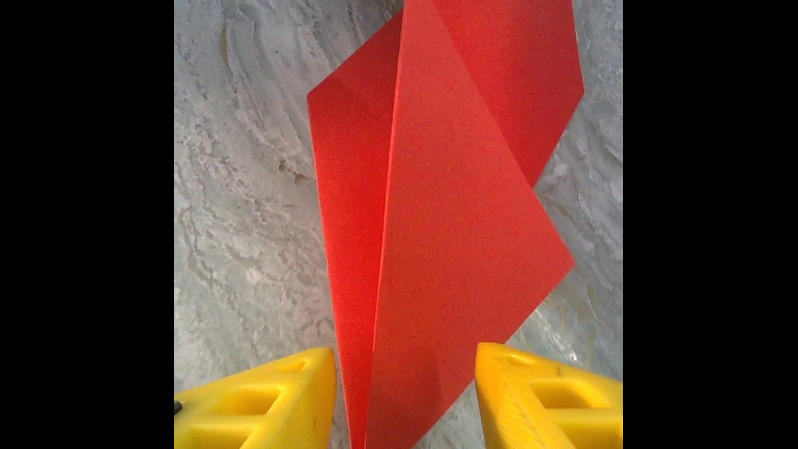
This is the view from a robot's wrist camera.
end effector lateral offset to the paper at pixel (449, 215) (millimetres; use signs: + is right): +11
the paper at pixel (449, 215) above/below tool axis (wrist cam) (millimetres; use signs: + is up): +35
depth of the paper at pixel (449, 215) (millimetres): 92
